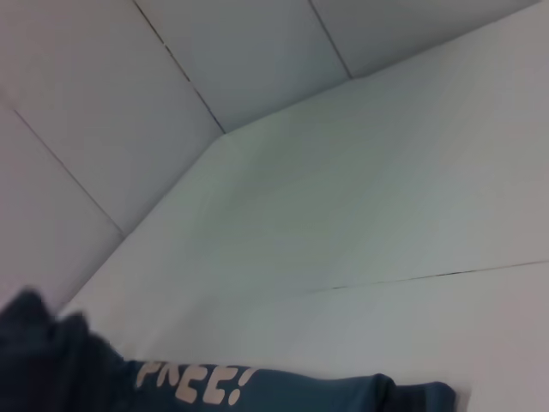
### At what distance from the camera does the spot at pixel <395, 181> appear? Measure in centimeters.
59.4 cm.

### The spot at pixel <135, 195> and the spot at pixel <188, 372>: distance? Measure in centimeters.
65.2 cm.

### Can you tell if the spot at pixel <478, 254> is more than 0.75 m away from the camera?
No.

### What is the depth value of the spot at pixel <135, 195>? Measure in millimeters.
1073 mm.

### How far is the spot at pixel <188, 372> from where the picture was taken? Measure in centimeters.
48.4 cm.

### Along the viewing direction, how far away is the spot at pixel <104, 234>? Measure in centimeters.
101.0 cm.

